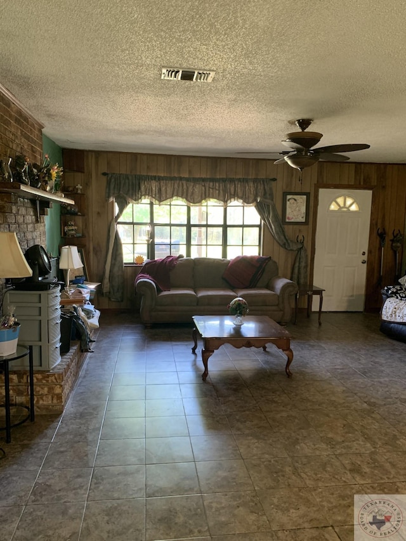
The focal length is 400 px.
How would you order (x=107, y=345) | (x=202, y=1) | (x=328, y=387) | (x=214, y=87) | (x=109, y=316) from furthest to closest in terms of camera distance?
(x=109, y=316) → (x=107, y=345) → (x=328, y=387) → (x=214, y=87) → (x=202, y=1)

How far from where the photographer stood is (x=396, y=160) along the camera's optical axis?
6230mm

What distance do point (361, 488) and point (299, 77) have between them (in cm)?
263

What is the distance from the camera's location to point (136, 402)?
3230 mm

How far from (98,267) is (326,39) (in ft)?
15.7

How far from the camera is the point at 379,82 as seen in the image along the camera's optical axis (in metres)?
2.81

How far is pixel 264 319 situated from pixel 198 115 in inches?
89.4

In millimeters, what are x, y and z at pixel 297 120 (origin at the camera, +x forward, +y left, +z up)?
(3832, -918, 1456)

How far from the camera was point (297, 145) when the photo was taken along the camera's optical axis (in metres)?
3.54

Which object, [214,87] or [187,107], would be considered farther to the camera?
[187,107]

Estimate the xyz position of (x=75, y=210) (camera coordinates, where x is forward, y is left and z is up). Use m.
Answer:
(5.79, 1.87, 0.88)

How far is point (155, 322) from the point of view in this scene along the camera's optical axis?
213 inches

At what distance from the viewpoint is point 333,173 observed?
21.0ft

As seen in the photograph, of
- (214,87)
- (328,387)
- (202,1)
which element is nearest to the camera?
(202,1)

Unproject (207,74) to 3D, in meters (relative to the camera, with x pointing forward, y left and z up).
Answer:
(2.74, -0.03, 1.36)

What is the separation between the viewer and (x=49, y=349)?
305 centimetres

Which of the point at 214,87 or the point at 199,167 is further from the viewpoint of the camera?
the point at 199,167

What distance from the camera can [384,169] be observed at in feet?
21.3

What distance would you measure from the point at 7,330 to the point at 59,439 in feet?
2.68

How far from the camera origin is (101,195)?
6027 mm

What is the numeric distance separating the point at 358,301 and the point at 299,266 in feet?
4.10

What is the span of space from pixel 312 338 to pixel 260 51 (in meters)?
3.67

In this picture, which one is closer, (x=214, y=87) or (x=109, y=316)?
(x=214, y=87)
